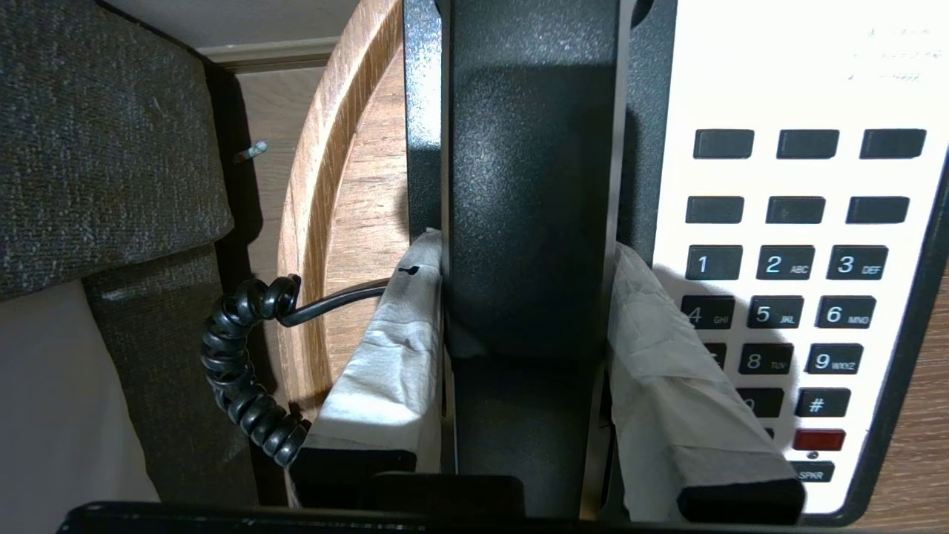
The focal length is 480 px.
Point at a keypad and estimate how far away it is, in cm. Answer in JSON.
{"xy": [800, 274], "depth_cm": 14.1}
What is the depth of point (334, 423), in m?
0.082
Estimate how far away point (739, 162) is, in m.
0.136
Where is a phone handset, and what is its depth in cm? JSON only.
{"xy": [533, 223], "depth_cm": 11.5}
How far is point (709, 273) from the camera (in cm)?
14.3
